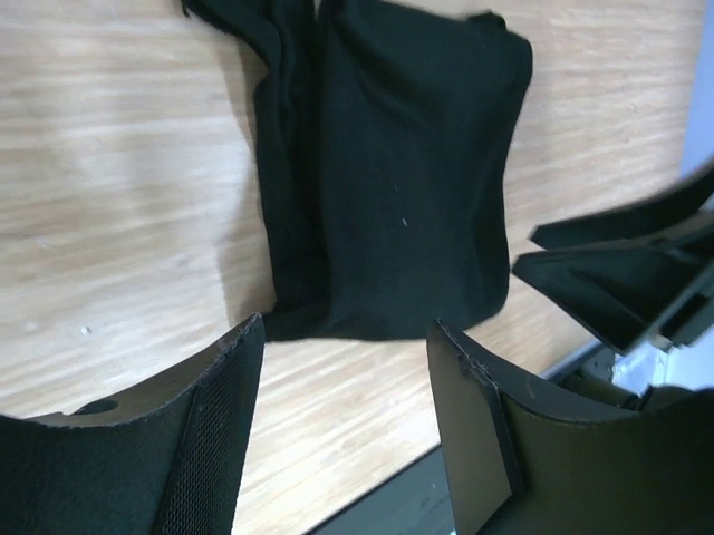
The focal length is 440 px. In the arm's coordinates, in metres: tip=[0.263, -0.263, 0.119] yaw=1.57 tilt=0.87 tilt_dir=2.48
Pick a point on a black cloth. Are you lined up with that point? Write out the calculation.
Black cloth: at (387, 103)
Spot straight below the gripper: (231, 267)
Error right in the image ≈ 0.090 m
Error up in the image ≈ 0.088 m
Image right, in the arm's axes = (cos(yaw), sin(yaw)) = (cos(1.57), sin(1.57)) = (0.001, 1.000)
Image up, in the arm's axes = (-sin(yaw), cos(yaw)) = (-1.000, 0.001)
Move = error right × image right + error up × image up = 0.090 × (0.001, 1.000) + 0.088 × (-1.000, 0.001) = (-0.088, 0.090) m
New position = tip + move = (0.263, -0.263) + (-0.088, 0.090) = (0.175, -0.173) m
Distance to move = √((-0.088)² + 0.090²) = 0.126 m
Lined up (within 0.02 m)? 0.126 ≥ 0.02, so no
